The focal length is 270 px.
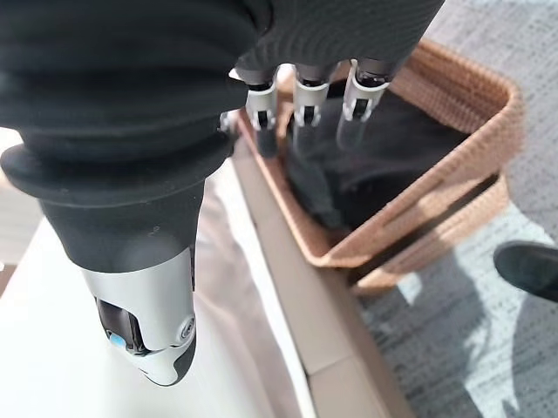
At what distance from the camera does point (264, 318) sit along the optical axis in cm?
37.7

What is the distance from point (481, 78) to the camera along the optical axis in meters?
0.29

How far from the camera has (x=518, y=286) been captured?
43.0 centimetres

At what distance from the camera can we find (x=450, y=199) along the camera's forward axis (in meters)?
0.38

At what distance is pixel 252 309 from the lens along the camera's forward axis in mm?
380

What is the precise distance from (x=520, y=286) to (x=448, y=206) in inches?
7.20

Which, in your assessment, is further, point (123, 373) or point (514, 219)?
point (514, 219)

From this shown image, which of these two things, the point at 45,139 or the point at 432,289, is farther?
the point at 432,289

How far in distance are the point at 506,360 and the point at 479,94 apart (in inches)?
15.16

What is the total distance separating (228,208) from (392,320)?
36.5cm

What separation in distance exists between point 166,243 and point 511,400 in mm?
566

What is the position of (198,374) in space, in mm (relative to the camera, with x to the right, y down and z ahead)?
(-73, 159, 288)

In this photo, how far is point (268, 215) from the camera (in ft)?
1.50

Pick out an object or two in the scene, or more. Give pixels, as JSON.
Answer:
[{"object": "black garment", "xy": [384, 148]}]

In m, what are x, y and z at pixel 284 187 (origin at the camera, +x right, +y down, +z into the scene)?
(0.030, -0.061, 0.488)

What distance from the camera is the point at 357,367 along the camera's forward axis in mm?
330

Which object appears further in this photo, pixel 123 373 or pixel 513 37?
pixel 513 37

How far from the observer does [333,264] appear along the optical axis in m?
0.40
